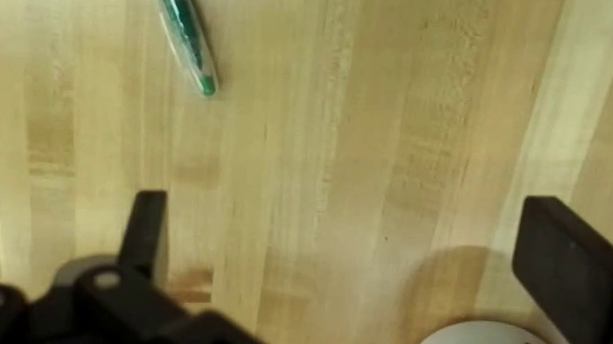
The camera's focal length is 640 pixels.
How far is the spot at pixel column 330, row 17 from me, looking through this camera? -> 27.7 cm
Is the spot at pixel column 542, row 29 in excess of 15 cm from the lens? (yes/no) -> Yes
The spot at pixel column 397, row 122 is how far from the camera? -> 29.5 cm
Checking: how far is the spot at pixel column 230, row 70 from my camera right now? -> 29.4 cm
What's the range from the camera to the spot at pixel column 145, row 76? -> 30.0 cm
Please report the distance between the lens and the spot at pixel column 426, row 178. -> 30.6 cm
